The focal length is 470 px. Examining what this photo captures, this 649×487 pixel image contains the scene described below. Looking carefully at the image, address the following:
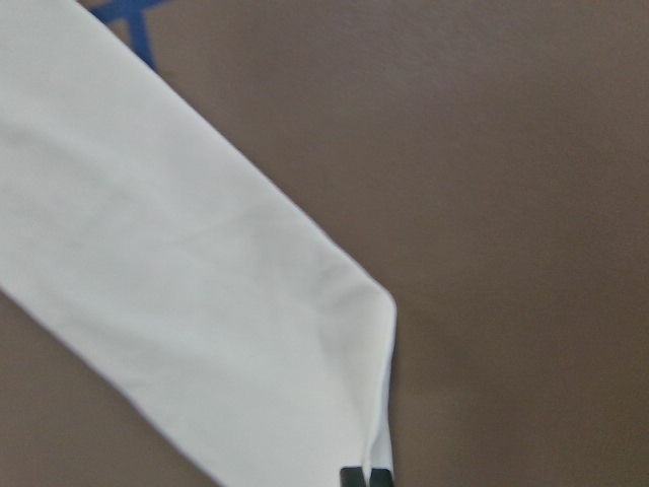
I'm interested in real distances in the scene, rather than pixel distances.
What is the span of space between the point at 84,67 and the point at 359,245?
161 millimetres

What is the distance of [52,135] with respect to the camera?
9.28 inches

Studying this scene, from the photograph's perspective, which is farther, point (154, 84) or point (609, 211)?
point (154, 84)

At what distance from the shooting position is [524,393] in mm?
192

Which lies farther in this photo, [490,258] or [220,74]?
[220,74]

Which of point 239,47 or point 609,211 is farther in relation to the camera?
point 239,47

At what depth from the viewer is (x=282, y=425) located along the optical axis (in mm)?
214

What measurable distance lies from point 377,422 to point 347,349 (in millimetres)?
33

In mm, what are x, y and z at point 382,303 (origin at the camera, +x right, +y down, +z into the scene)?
(25, 27, 203)

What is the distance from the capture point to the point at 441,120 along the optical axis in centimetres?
19.6

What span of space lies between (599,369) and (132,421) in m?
0.213

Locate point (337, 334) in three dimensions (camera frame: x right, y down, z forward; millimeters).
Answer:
(5, 41, 207)

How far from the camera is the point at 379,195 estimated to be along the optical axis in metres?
0.202

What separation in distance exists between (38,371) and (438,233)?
215mm

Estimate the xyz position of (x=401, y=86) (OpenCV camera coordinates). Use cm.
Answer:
(3.2, -6.6, 19.9)

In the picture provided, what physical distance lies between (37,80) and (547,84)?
9.47 inches

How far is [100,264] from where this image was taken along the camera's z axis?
0.232 m

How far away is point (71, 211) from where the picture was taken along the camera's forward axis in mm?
235

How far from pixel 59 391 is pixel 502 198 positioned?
23.5cm

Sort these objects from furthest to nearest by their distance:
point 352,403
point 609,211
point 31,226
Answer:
point 31,226
point 352,403
point 609,211

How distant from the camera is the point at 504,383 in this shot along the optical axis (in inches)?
7.61

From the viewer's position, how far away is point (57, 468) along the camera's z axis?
0.244 meters

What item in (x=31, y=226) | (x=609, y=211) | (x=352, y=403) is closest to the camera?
(x=609, y=211)
